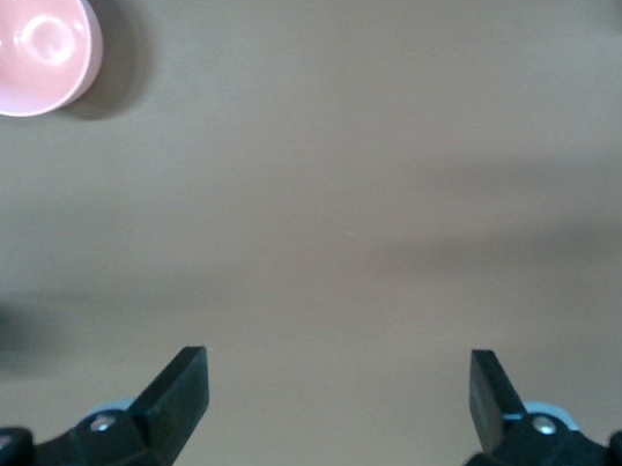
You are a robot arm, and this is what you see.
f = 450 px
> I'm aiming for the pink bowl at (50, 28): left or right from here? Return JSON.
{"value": "left"}
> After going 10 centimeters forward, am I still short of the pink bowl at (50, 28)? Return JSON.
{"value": true}
